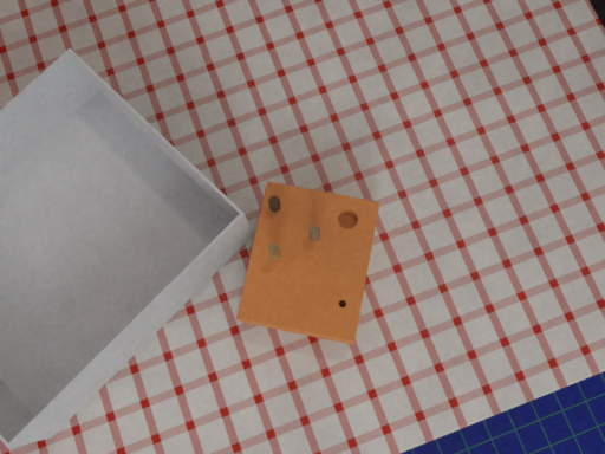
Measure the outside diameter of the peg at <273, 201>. about 0.01 metres
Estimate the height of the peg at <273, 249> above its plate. about 0.03 metres
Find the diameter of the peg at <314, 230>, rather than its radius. about 0.01 metres
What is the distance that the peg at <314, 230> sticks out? about 0.02 metres
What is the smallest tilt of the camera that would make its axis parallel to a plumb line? about 13°
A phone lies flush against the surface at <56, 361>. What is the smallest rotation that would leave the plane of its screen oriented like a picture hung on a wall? about 90°
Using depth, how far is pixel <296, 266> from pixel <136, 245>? about 0.15 metres
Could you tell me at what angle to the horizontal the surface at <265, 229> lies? about 0°
